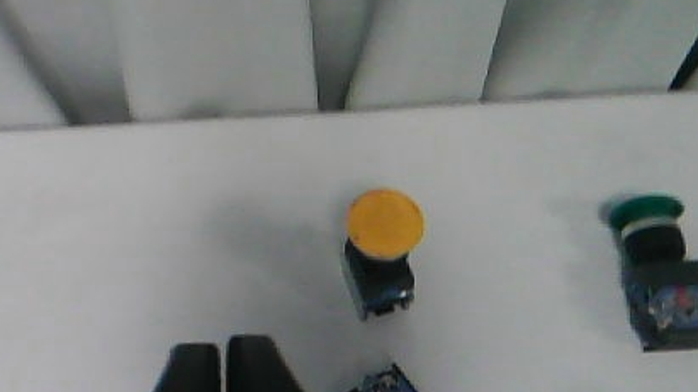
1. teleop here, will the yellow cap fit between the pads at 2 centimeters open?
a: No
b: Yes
a
